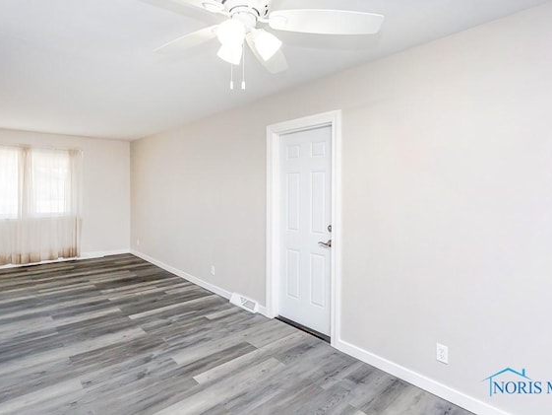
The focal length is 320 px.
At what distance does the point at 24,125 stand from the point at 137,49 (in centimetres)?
424

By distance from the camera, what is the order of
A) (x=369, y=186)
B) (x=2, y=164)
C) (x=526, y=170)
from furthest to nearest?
(x=2, y=164) → (x=369, y=186) → (x=526, y=170)

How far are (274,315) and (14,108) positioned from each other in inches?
167

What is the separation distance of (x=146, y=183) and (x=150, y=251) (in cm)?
136

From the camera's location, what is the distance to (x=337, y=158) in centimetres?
287

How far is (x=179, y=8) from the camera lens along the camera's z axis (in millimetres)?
1866

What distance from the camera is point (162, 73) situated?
295cm

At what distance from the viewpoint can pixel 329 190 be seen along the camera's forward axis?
3.12m

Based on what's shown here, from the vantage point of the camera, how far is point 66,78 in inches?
120

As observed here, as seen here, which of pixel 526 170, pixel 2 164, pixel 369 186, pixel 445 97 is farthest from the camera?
pixel 2 164

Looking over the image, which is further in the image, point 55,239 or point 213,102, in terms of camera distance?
point 55,239

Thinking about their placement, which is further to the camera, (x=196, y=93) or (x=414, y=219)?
(x=196, y=93)

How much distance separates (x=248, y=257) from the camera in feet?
13.0

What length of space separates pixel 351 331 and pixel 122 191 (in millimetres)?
5990

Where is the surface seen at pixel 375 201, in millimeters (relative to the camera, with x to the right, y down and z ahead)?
(820, -49, 2632)

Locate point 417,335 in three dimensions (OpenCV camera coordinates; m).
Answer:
(1.06, 0.95, 2.38)

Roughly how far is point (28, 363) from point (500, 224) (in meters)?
3.70

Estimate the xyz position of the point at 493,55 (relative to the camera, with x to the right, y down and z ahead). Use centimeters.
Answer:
(137, -95, 200)

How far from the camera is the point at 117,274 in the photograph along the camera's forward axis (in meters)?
5.41

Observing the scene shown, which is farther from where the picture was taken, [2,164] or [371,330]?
[2,164]

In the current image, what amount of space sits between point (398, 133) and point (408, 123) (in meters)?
0.10

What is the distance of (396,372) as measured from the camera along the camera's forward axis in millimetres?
2496

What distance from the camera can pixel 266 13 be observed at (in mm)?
1577
